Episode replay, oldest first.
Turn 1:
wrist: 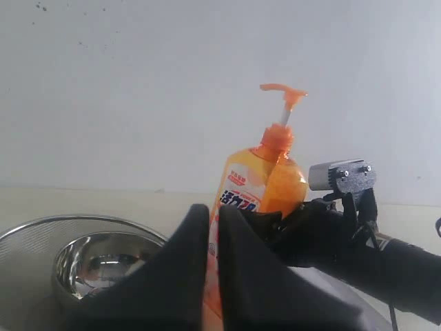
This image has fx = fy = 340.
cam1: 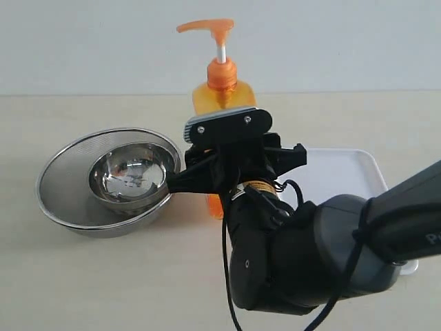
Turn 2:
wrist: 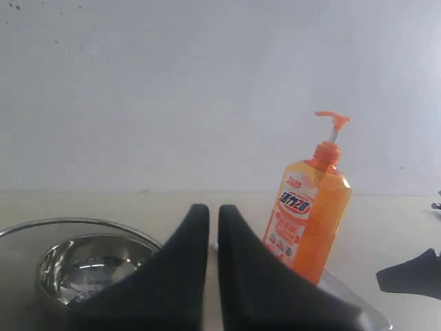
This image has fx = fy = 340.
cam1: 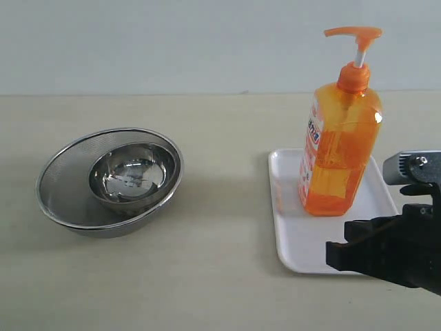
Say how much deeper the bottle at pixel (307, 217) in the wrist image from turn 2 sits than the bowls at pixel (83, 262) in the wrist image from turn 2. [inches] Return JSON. {"result_in": 3.8}
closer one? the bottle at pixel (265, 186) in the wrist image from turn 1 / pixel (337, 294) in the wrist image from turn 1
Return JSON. {"result": "bottle at pixel (265, 186) in the wrist image from turn 1"}
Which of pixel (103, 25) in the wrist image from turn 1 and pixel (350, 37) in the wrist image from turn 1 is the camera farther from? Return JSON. {"result": "pixel (350, 37) in the wrist image from turn 1"}
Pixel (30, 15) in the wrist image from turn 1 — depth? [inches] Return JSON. {"result_in": 19.0}
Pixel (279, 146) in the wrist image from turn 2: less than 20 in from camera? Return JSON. {"result": false}
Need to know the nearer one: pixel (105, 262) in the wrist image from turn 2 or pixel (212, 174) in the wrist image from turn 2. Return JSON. {"result": "pixel (105, 262) in the wrist image from turn 2"}
